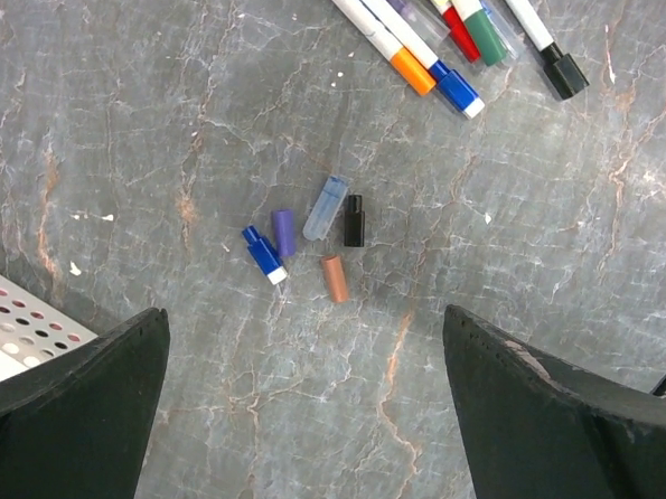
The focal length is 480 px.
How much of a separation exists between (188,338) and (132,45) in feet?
0.662

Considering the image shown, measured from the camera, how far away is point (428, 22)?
29.6cm

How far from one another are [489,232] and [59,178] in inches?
11.60

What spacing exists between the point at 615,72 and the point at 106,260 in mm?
352

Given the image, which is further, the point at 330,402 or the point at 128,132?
the point at 330,402

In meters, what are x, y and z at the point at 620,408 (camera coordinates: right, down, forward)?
(0.043, 0.024, 0.073)

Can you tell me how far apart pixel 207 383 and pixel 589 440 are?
1.026 feet

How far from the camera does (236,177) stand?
1.054 ft

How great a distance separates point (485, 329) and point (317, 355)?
9.18 inches

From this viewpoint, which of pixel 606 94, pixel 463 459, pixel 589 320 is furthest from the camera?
pixel 463 459

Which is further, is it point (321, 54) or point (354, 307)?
point (354, 307)

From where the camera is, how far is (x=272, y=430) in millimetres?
352

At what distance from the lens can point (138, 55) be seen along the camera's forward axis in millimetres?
310

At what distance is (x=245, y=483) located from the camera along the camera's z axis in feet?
1.186

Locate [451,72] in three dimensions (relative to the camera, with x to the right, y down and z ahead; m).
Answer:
(0.070, -0.105, 0.292)

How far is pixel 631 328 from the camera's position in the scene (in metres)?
0.326

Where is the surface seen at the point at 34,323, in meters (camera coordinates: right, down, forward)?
(-0.199, 0.049, 0.309)

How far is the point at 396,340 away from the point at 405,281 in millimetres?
42

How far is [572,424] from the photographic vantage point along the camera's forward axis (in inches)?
3.02

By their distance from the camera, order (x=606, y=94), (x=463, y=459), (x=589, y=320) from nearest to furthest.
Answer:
(x=606, y=94) < (x=589, y=320) < (x=463, y=459)

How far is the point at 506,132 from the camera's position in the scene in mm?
309

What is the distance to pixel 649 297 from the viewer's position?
322 mm

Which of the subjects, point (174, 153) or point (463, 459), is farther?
point (463, 459)
